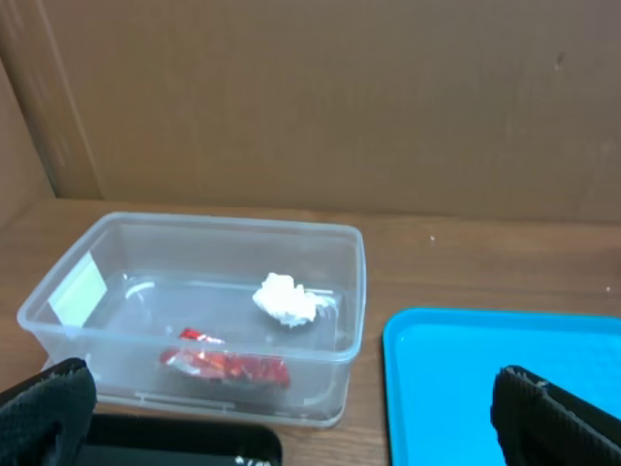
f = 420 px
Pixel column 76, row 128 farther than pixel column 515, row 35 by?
6.8 inches
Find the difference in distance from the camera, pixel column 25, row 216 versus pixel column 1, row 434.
24.7 inches
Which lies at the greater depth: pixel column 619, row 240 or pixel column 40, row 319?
Pixel column 619, row 240
